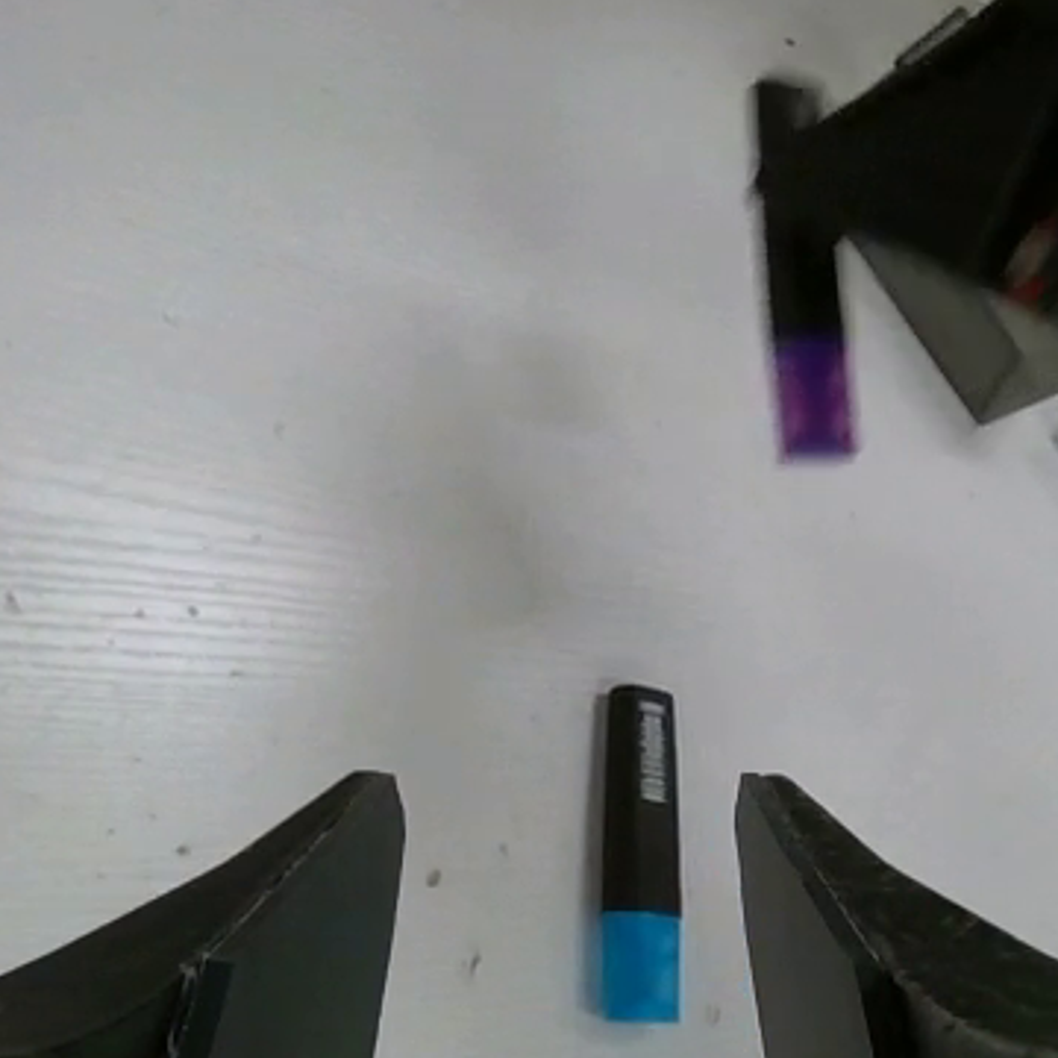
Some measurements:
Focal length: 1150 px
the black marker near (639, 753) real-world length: 10.2 cm
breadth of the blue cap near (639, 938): 2.3 cm
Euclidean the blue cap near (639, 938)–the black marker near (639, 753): 5.7 cm
